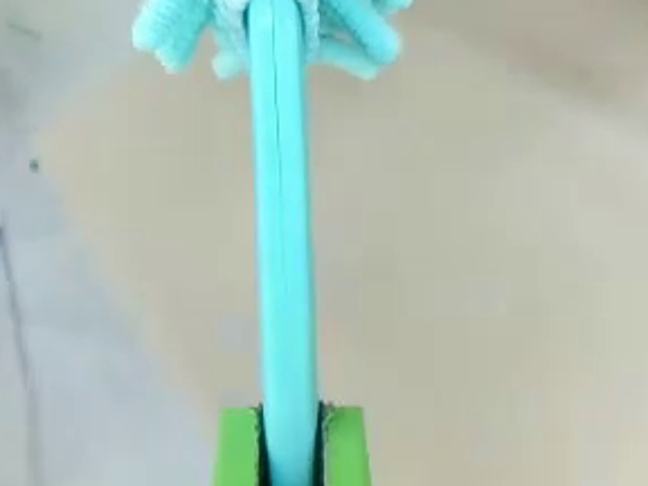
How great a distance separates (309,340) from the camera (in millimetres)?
140

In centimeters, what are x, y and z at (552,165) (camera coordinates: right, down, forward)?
(13.1, -4.4, 45.4)

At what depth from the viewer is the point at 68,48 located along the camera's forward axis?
1.499 m

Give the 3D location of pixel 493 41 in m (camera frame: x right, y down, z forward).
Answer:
(0.099, -0.115, 0.457)

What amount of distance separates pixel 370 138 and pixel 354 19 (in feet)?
1.055

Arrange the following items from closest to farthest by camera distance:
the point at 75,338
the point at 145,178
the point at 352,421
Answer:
the point at 352,421
the point at 145,178
the point at 75,338

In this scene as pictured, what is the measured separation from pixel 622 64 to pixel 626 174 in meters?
0.063

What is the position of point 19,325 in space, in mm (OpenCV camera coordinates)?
(-611, 168, 1563)

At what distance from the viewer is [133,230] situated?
1.694ft

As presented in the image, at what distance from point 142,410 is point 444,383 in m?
1.131

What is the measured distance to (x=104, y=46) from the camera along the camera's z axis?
4.852 feet

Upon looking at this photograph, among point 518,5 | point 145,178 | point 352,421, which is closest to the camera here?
point 352,421

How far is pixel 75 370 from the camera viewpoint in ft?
5.038

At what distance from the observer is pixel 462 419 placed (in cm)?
47.8

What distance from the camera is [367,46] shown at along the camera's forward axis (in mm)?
161

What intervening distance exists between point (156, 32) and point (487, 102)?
1.100 ft

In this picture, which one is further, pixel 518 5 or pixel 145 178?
pixel 145 178

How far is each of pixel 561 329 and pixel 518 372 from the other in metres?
0.035

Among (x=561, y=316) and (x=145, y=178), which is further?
(x=145, y=178)

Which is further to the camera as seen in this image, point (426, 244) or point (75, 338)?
point (75, 338)

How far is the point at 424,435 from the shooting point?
484mm

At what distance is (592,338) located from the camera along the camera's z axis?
457mm

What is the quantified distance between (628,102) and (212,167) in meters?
0.252
